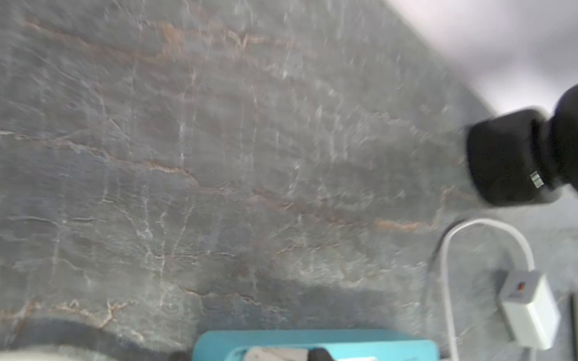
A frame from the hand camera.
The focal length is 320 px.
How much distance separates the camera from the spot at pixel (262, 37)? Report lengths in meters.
Close to 0.21 meters.
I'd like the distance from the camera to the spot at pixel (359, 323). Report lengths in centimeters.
Approximately 23 centimeters.
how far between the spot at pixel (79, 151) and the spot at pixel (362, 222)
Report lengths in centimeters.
Close to 19 centimeters.
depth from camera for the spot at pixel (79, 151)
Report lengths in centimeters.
The spot at pixel (79, 151) sits about 13 centimeters away.
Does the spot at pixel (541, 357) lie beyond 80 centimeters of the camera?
no
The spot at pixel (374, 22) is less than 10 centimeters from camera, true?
no
